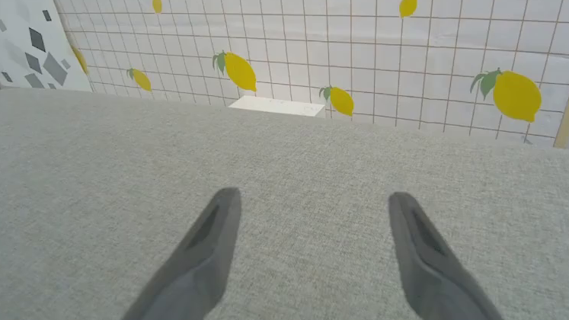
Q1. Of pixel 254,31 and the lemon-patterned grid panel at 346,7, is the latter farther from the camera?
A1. nope

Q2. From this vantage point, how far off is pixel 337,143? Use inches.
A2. about 10.1in

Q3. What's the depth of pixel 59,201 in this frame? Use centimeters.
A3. about 22.0cm

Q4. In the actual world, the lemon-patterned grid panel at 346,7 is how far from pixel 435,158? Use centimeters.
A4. about 56.7cm

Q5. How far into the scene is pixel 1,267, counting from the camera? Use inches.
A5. about 7.0in

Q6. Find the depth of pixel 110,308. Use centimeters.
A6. about 15.0cm

